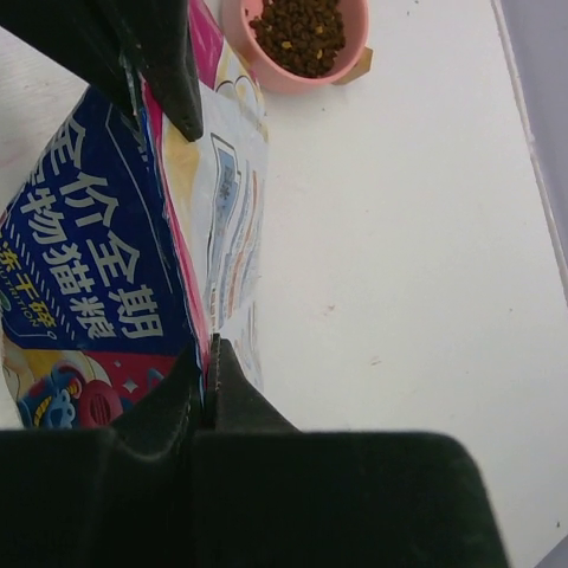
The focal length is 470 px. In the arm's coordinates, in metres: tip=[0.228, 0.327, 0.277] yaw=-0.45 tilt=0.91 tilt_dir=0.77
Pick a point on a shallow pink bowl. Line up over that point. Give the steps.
Shallow pink bowl: pixel (239, 30)
Where the gripper would land: (98, 302)
Error right in the picture ~ 0.110 m
Error up in the picture ~ 0.223 m
Picture right, in the arm's axes = (cos(yaw), sin(yaw)) = (cos(-0.45), sin(-0.45)) = (0.900, -0.435)
Picture up, in the arm's axes = (-sin(yaw), cos(yaw)) = (0.435, 0.900)
Move = error right * picture right + error up * picture up = 0.110 * (0.900, -0.435) + 0.223 * (0.435, 0.900) = (0.196, 0.153) m
Goal = tip + move = (0.228, 0.327) + (0.196, 0.153) = (0.424, 0.480) m
Distance to move = sqrt(0.196**2 + 0.153**2) = 0.249 m
Lined up to begin with (within 0.02 m)? 0.249 >= 0.02, so no
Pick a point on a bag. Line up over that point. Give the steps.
Bag: pixel (126, 243)
Where the gripper would land: (98, 302)
Error right in the picture ~ -0.021 m (measured in the arm's xy plane; from this camera angle, the point appears right of the landing spot)
Error up in the picture ~ 0.035 m
Picture right, in the arm's axes = (cos(yaw), sin(yaw)) = (cos(-0.45), sin(-0.45)) = (0.900, -0.435)
Picture up, in the arm's axes = (-sin(yaw), cos(yaw)) = (0.435, 0.900)
Move = error right * picture right + error up * picture up = -0.021 * (0.900, -0.435) + 0.035 * (0.435, 0.900) = (-0.004, 0.041) m
Goal = tip + move = (0.228, 0.327) + (-0.004, 0.041) = (0.224, 0.368) m
Distance to move = sqrt((-0.004)**2 + 0.041**2) = 0.041 m
Lined up to begin with (within 0.02 m)? 0.041 >= 0.02, so no
